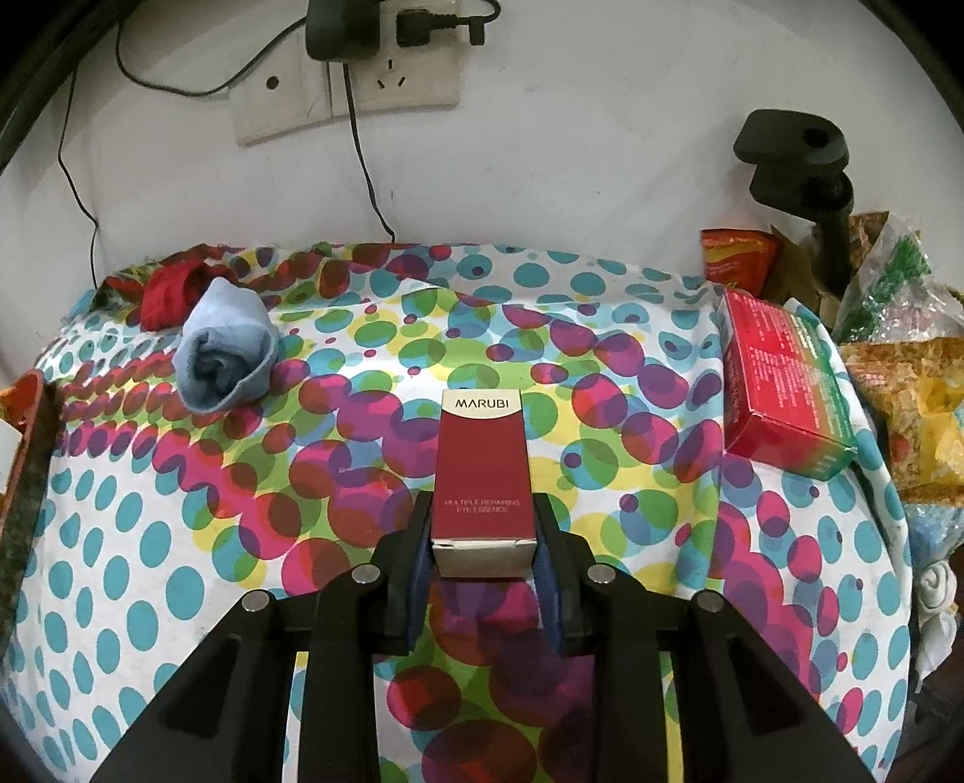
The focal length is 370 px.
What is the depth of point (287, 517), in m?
0.13
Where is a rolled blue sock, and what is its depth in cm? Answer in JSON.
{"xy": [226, 355], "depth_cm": 14.4}
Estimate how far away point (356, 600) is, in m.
0.07
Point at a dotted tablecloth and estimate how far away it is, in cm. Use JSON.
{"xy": [181, 542], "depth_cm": 11.7}
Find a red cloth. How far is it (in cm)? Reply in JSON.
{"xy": [172, 289], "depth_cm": 19.2}
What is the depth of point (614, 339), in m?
0.19
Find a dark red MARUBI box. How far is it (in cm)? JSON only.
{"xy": [484, 470], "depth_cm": 10.8}
